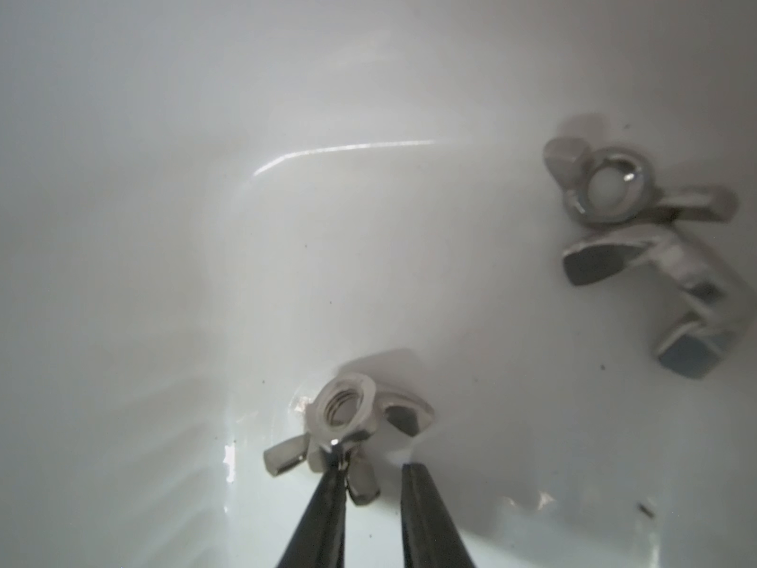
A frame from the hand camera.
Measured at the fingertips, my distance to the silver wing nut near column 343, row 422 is 1.4 cm.
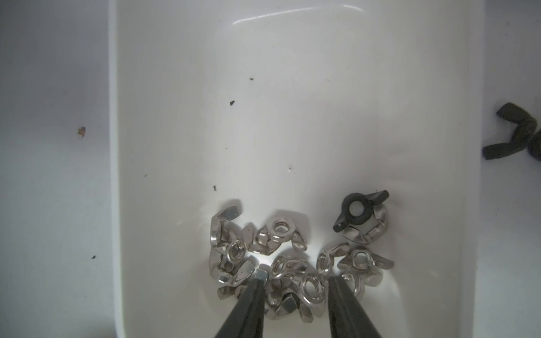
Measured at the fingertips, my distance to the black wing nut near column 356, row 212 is 6.8 cm.
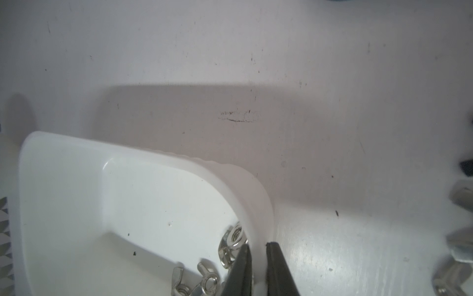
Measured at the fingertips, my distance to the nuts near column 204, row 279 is 9.6 cm.
